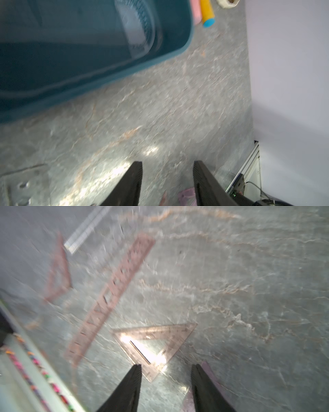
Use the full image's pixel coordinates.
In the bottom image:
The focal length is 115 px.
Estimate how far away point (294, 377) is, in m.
0.111
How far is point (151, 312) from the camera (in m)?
0.153
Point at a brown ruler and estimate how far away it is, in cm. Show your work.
Location: (110, 298)
Edges: (70, 359), (147, 236)
Size in pixels = √((147 − 70)² + (359 − 236)²) = 145 px
Physical size ≈ 20.9 cm
Distance from the camera = focal length × physical size / size in pixels = 115 × 20.9 / 145 = 16.6 cm
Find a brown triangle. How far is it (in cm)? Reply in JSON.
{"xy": [156, 338], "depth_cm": 14.7}
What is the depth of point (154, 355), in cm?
14.5
